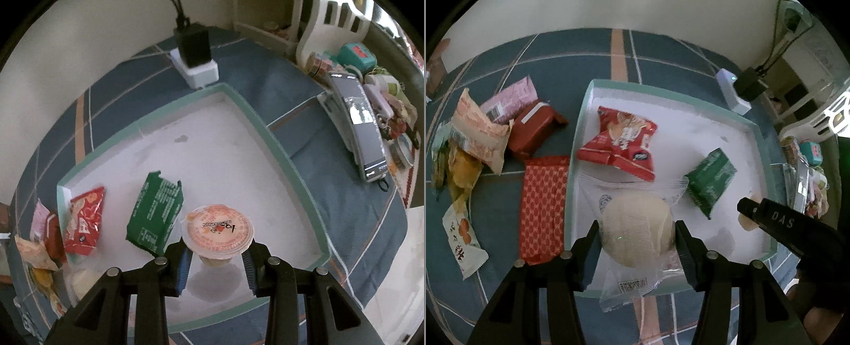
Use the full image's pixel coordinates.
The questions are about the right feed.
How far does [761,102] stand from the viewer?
33.9 centimetres

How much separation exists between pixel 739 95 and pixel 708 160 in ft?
0.657

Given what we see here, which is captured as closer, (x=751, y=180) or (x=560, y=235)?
(x=560, y=235)

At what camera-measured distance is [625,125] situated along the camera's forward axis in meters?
0.152

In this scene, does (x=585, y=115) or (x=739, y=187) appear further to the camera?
(x=739, y=187)

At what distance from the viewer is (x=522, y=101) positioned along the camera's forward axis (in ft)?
0.480

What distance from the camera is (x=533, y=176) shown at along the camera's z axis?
0.147m

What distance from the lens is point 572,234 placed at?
0.140 m

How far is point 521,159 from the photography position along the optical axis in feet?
0.472

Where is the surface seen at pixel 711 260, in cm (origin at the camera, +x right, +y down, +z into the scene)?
(3.8, 4.0, 6.9)

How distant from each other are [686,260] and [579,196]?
0.117 metres

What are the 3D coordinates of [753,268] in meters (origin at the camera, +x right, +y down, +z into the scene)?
(0.060, 0.044, 0.059)

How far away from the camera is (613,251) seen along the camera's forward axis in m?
0.100

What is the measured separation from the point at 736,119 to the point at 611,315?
34.0 cm

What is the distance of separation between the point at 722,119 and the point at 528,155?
291 millimetres

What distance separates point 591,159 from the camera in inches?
5.50

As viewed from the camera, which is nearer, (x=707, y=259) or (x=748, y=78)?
(x=707, y=259)
